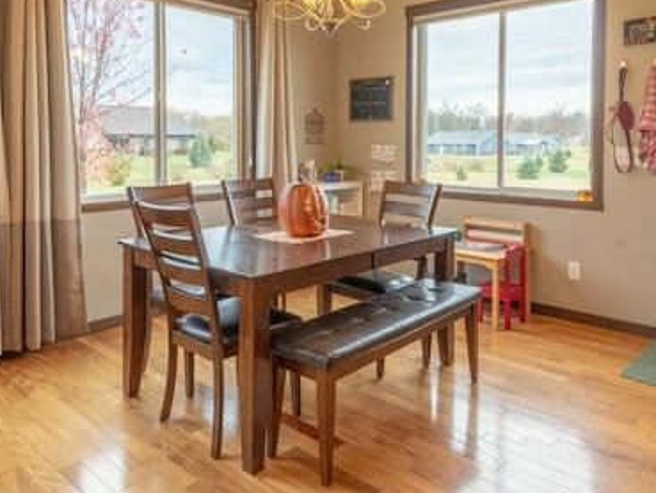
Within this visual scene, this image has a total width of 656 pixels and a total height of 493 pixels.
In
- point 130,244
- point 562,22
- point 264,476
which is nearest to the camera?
point 264,476

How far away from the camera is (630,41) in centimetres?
346

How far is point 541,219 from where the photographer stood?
4.02 metres

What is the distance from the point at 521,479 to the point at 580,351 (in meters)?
1.51

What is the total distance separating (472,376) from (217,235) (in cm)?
142

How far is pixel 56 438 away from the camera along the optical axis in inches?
94.0

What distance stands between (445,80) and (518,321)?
1.85m

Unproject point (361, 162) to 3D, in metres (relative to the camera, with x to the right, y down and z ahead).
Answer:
(0.29, -0.72, 4.93)

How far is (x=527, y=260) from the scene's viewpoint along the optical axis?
3960mm

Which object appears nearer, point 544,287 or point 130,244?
point 130,244

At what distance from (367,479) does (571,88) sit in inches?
114

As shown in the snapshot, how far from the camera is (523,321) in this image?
394cm

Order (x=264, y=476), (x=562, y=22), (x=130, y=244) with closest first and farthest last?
(x=264, y=476) → (x=130, y=244) → (x=562, y=22)

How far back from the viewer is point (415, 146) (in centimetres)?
458

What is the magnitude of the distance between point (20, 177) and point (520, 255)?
3.11 meters

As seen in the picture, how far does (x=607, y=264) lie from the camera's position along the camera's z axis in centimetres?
378

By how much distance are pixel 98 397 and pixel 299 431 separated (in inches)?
39.2

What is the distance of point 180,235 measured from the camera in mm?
2234

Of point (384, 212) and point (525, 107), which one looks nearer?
point (384, 212)

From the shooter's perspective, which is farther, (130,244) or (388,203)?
(388,203)

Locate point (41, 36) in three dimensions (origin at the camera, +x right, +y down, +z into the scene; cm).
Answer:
(-157, -115, 308)

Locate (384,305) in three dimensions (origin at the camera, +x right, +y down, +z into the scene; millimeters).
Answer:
(250, 252, 2612)

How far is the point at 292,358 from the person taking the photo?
2134 mm
